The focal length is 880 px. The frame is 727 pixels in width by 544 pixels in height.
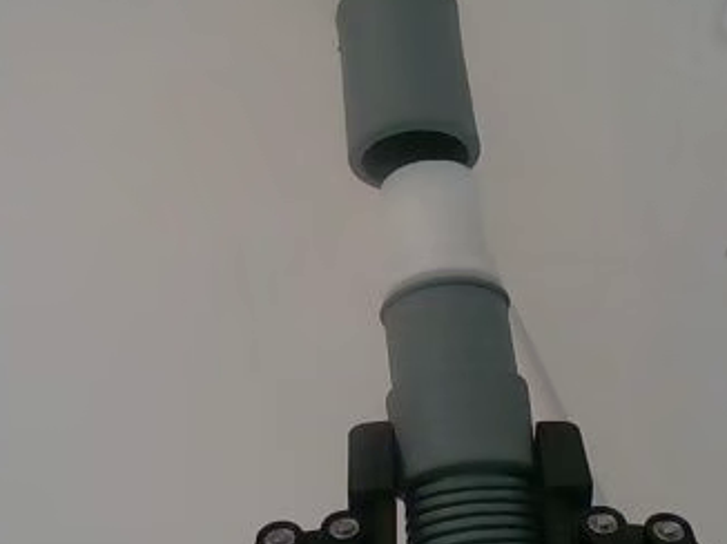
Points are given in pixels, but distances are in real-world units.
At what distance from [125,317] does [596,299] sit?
219 mm

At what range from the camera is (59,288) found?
43.3 cm

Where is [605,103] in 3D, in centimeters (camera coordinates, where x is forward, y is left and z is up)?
(38.7, -10.7, 7.4)

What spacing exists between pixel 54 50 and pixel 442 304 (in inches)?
13.56

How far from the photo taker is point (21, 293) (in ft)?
1.427

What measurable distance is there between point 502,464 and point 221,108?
0.313m

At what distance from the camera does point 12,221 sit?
1.442ft

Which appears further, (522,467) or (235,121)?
(235,121)

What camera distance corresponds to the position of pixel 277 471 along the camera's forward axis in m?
0.398

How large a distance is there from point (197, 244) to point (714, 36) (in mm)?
242

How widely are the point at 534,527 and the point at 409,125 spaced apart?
0.282 ft

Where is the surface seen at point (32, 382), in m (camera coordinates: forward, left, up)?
(0.427, 0.157, -0.053)

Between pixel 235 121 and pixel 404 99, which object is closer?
pixel 404 99

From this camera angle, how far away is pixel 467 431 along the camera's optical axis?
15.6cm

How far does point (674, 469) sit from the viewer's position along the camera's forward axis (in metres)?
0.331

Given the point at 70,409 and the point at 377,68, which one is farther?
the point at 70,409

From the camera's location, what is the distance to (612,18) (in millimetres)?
389

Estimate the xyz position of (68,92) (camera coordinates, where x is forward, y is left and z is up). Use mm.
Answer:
(444, 142, 86)

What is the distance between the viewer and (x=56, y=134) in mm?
442

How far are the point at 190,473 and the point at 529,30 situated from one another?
0.886 ft

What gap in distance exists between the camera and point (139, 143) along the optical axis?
0.434m
